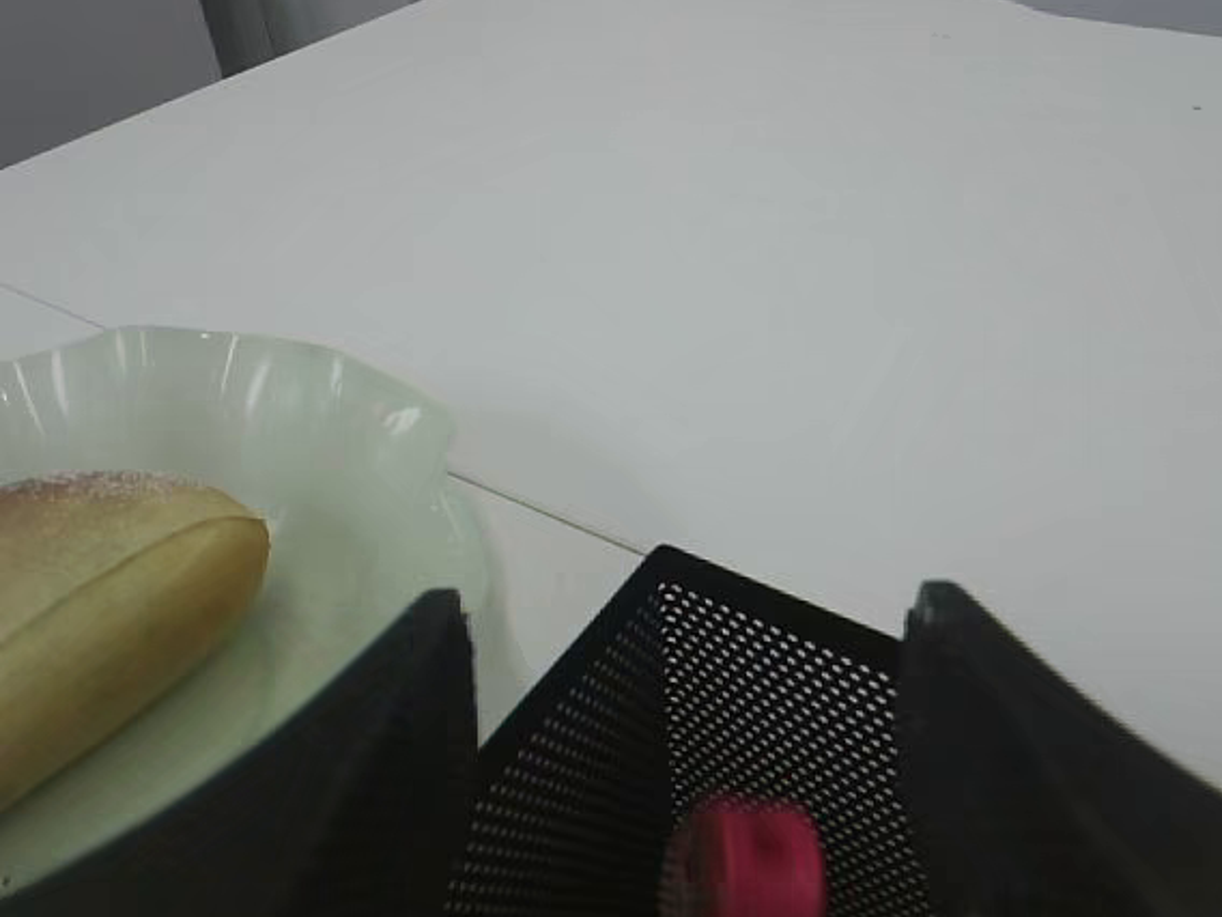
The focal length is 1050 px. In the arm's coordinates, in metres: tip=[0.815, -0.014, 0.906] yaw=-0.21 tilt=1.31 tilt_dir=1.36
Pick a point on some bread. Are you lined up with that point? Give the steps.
Bread: pixel (108, 605)
Where the gripper would land if lowered straight down: below the picture
Offset right in the picture ≈ -0.138 m
Offset up in the picture ≈ 0.094 m
Picture right, in the arm's axes = (cos(yaw), sin(yaw)) = (cos(-0.21), sin(-0.21)) = (0.978, -0.208)
Picture up, in the arm's axes = (-sin(yaw), cos(yaw)) = (0.208, 0.978)
Move = offset right × picture right + offset up × picture up = -0.138 × (0.978, -0.208) + 0.094 × (0.208, 0.978) = (-0.115, 0.121) m
New position = tip + move = (0.815, -0.014) + (-0.115, 0.121) = (0.700, 0.107) m
Length of the move = √((-0.115)² + 0.121²) = 0.167 m
Lined up (within 0.02 m)? 0.167 ≥ 0.02, so no
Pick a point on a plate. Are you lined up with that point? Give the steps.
Plate: pixel (323, 422)
Where the gripper would land if lowered straight down: below the picture
Offset right in the picture ≈ -0.109 m
Offset up in the picture ≈ 0.177 m
Picture right, in the arm's axes = (cos(yaw), sin(yaw)) = (cos(-0.21), sin(-0.21)) = (0.978, -0.208)
Picture up, in the arm's axes = (-sin(yaw), cos(yaw)) = (0.208, 0.978)
Move = offset right × picture right + offset up × picture up = -0.109 × (0.978, -0.208) + 0.177 × (0.208, 0.978) = (-0.070, 0.196) m
New position = tip + move = (0.815, -0.014) + (-0.070, 0.196) = (0.745, 0.182) m
Length of the move = √((-0.070)² + 0.196²) = 0.208 m
Lined up (within 0.02 m)? 0.208 ≥ 0.02, so no
